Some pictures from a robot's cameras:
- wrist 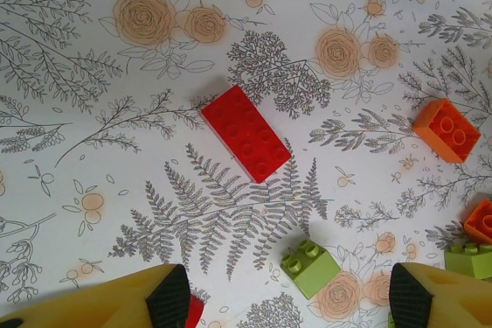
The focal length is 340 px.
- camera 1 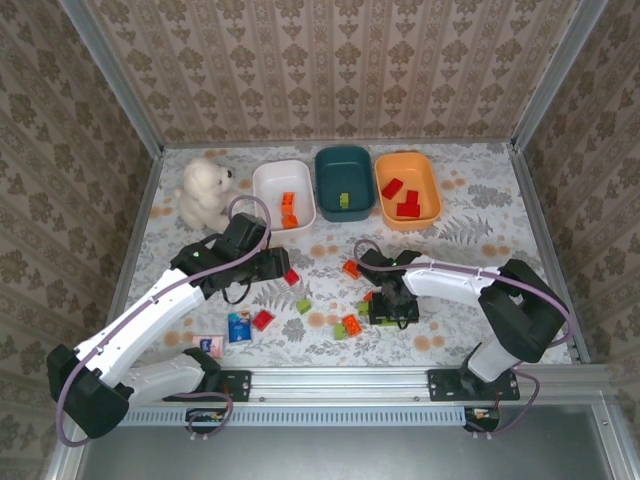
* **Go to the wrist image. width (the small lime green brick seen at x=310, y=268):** 31 millimeters
